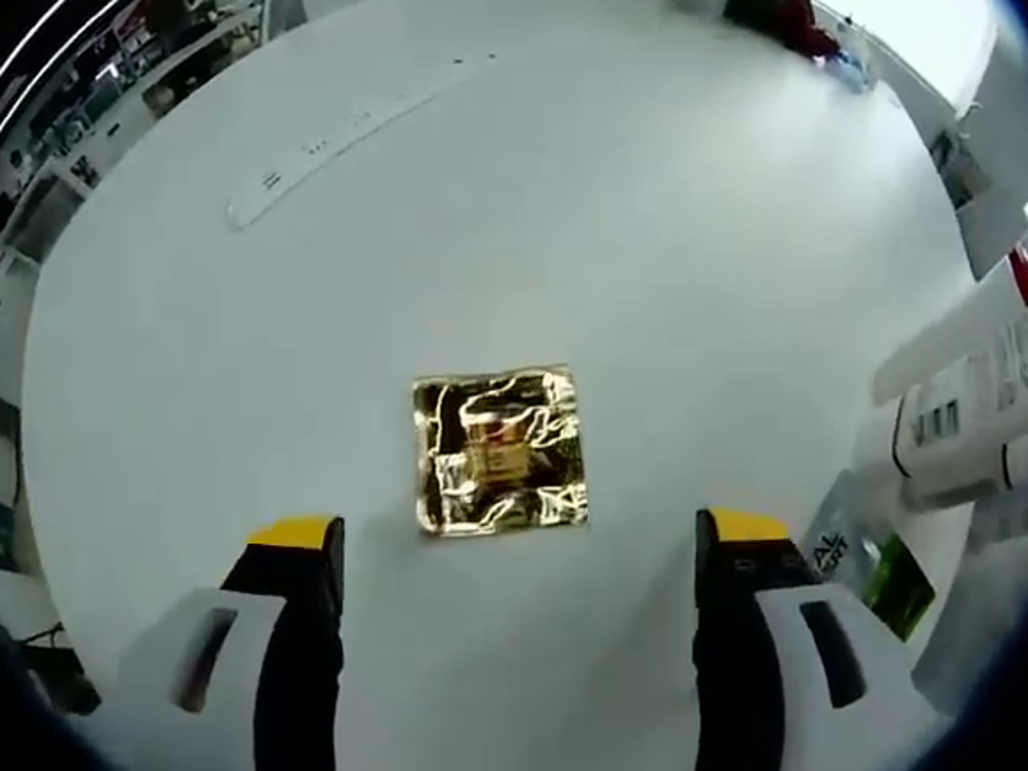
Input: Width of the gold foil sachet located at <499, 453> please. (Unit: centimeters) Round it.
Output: 6 centimeters.
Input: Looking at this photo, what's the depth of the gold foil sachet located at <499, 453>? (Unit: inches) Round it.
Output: 5 inches.
